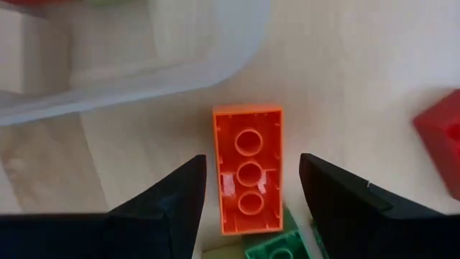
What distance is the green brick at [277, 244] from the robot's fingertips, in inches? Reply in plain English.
That's about 2.0 inches.
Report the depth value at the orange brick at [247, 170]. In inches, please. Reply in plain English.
It's roughly 4.5 inches from the lens.
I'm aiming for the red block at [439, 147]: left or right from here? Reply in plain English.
The red block at [439, 147]? right.
